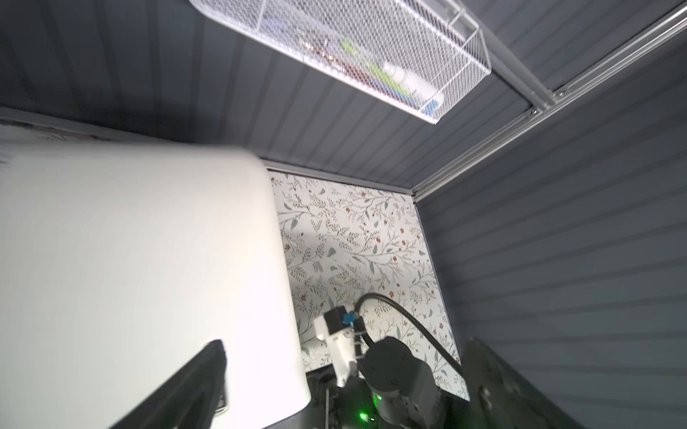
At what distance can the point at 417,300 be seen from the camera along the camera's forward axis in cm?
71.9

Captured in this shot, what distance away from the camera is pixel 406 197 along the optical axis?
89.2 cm

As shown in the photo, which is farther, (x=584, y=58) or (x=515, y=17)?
(x=584, y=58)

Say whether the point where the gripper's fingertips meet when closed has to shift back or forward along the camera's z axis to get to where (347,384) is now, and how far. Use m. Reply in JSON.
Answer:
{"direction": "forward", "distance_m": 0.220}

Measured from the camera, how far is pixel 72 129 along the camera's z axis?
439 millimetres

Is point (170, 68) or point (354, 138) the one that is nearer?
point (170, 68)

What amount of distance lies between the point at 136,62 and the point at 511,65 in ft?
2.24

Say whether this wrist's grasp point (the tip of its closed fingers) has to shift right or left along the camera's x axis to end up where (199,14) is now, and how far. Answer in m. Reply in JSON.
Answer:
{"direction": "left", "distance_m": 0.206}

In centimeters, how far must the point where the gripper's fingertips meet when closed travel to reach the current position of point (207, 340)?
20.5

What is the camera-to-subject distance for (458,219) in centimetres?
81.9

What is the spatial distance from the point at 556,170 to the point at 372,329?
598 millimetres

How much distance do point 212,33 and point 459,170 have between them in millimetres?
759

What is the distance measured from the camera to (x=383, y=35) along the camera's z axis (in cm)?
30.7

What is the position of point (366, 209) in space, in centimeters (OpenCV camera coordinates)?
(7.2, -1.6, 75.5)

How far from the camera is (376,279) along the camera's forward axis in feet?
2.20

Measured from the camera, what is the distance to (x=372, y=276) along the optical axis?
0.67 metres

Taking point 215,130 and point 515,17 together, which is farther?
point 215,130

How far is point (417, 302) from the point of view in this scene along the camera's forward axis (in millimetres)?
716

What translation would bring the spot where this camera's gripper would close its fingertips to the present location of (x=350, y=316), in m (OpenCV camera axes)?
(0.011, 0.089, 0.263)

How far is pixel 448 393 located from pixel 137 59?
63.2 cm

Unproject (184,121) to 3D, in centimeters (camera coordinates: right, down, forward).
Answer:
(-33.1, -18.3, 50.0)

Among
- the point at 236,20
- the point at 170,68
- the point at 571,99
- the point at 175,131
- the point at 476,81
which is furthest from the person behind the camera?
the point at 571,99

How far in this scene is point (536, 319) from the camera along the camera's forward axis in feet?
2.03

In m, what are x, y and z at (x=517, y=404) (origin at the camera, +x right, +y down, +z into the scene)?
(0.048, 0.048, 0.065)

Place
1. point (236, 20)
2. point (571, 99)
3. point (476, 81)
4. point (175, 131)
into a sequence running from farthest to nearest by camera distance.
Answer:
point (571, 99) → point (175, 131) → point (476, 81) → point (236, 20)

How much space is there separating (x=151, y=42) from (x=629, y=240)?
3.094 feet

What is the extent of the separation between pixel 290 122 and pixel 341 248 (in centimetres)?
32.1
